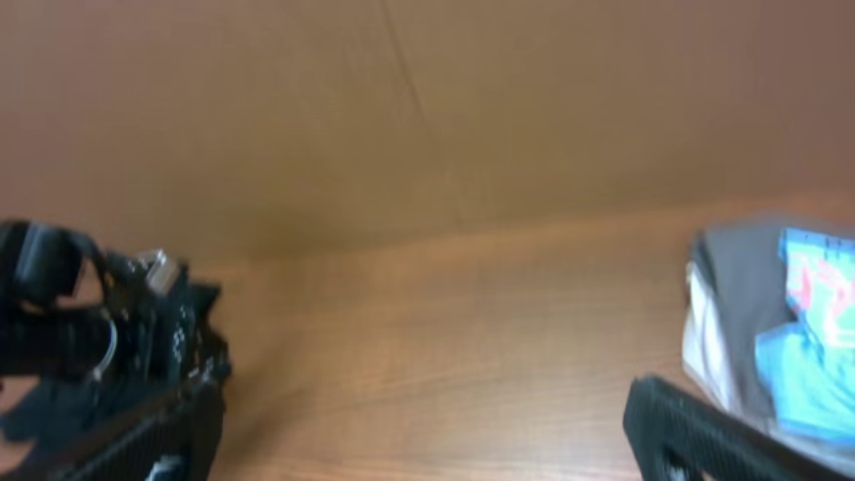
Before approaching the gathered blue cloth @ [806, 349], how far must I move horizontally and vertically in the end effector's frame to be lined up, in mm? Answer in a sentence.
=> Go 332 millimeters to the right and 172 millimeters down.
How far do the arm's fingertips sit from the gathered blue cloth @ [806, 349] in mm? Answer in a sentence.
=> It measures 440 millimeters.
